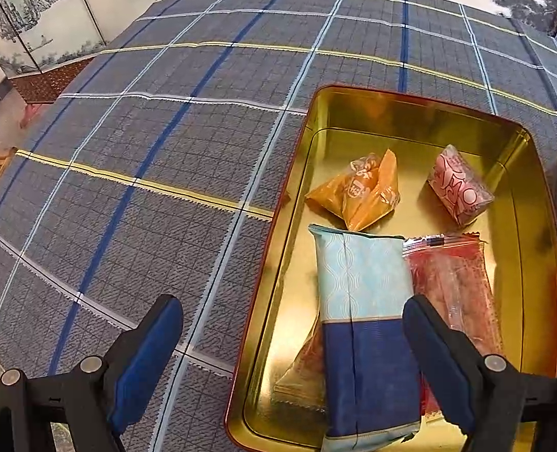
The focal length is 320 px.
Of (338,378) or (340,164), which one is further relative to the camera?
(340,164)

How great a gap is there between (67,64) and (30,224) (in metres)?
1.33

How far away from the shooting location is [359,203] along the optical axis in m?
0.18

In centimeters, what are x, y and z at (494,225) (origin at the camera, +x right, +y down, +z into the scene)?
(16.4, 0.1, 20.0)

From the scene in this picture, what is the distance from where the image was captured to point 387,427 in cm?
12.6

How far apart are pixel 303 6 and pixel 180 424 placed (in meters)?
0.51

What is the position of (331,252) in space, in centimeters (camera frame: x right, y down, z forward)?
(2.7, 1.4, 16.2)

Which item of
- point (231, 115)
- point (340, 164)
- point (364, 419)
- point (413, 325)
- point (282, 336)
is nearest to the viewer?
point (413, 325)

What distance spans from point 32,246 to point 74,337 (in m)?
0.11

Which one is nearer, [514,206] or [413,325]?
[413,325]

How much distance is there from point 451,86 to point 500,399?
321 mm

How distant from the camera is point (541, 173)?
160 millimetres

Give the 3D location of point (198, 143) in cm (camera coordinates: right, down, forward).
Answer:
(-7.0, -7.2, 26.4)

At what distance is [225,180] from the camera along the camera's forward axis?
0.24 m

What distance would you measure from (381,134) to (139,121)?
0.24 metres

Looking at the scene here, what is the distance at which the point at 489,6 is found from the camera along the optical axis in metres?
0.46

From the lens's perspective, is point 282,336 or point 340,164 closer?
point 282,336

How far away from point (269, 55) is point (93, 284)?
297mm

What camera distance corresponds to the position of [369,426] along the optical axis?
126mm

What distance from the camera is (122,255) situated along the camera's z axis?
22.3 cm

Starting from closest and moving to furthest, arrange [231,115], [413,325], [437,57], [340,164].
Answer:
1. [413,325]
2. [340,164]
3. [231,115]
4. [437,57]

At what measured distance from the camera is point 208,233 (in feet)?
0.73

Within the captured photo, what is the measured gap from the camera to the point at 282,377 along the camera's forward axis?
0.16m
